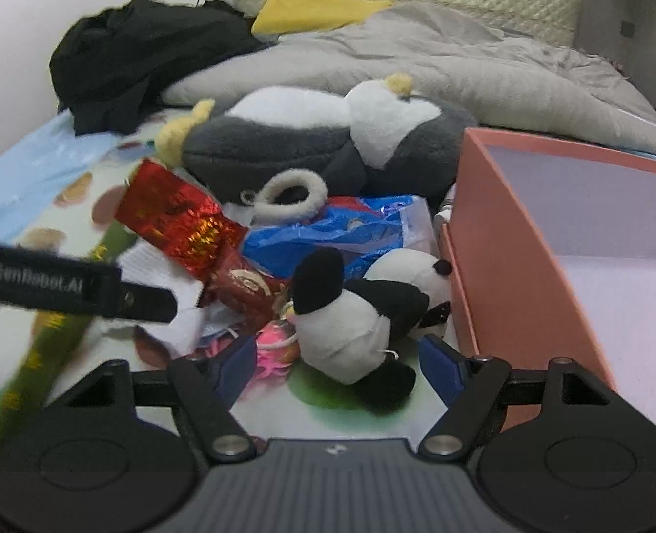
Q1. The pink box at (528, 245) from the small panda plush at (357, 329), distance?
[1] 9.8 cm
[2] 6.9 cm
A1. 1

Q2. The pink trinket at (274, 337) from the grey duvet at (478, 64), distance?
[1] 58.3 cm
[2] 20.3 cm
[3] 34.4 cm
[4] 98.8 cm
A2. 1

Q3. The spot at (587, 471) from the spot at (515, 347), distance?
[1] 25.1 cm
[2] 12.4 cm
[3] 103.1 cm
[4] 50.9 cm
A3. 2

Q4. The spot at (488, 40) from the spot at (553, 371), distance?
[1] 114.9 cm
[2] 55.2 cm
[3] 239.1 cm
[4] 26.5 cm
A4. 1

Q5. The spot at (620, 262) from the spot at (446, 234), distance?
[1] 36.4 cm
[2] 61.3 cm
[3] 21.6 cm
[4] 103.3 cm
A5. 3

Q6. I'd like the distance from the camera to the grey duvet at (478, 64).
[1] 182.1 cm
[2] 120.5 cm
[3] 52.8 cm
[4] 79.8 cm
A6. 3

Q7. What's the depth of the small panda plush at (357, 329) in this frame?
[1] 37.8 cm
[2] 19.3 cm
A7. 2

